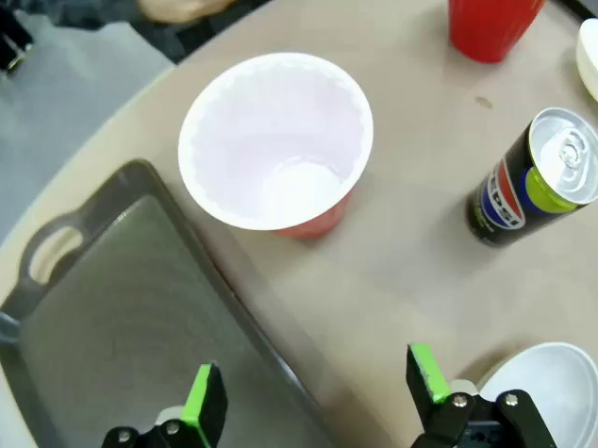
(1) Range to the spot at pixel (262, 300)?
Solution: 23.7cm
(2) Need the closer of the spot at pixel (119, 60) and the spot at pixel (233, 43) to the camera.
Solution: the spot at pixel (233, 43)
(3) Report the depth value at the spot at pixel (29, 434).
Solution: 21.8cm
(4) what is distance between the spot at pixel (326, 326) and the spot at pixel (233, 43)
Solution: 25.3cm
(5) The spot at pixel (414, 151): less than 13cm from camera?
Solution: no
(6) how far away is the spot at pixel (326, 326) from the camera in this shot
Solution: 23.2cm
(7) Say the depth of the spot at pixel (386, 344).
Solution: 22.8cm
